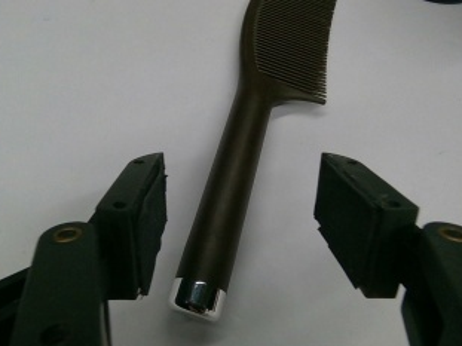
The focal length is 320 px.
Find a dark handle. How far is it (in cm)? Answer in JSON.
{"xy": [207, 263], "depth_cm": 11.1}
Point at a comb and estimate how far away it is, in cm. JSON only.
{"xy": [285, 30], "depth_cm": 18.6}
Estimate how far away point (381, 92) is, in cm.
18.1
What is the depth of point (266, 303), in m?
0.126
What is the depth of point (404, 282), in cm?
7.7
